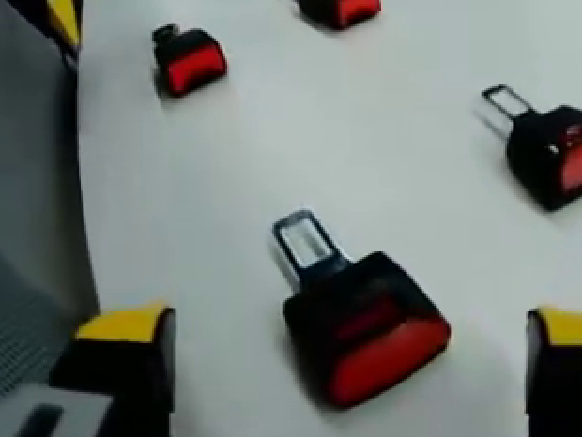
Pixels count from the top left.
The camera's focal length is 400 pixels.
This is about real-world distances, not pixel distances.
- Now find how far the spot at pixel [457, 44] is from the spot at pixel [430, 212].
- 16.4 centimeters
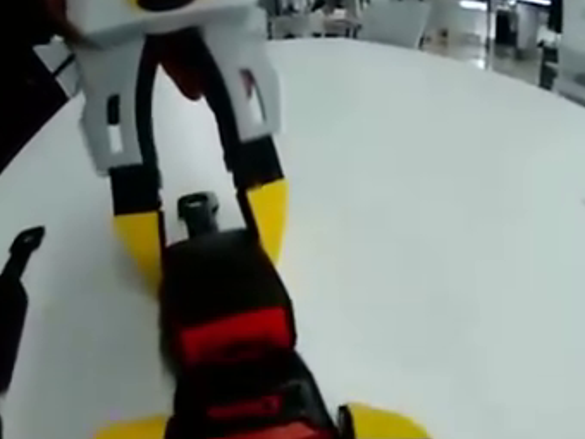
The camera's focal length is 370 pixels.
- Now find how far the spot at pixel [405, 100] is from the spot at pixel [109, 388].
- 51.9 centimeters
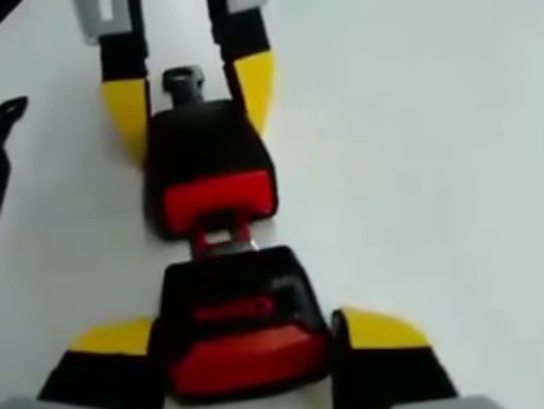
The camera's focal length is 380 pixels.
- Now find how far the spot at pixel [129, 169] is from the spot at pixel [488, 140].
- 21.0 centimeters
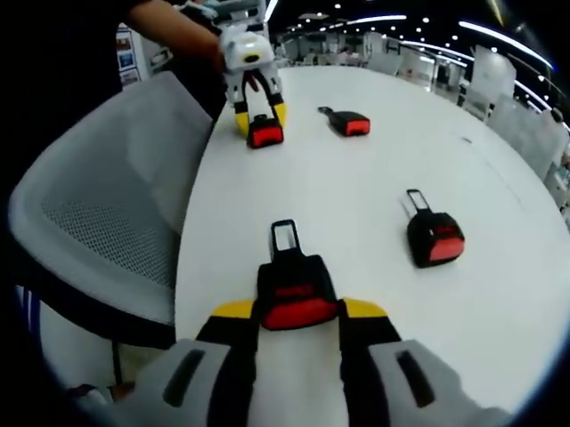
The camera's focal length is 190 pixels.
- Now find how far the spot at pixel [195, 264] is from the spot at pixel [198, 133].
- 29.9 centimeters
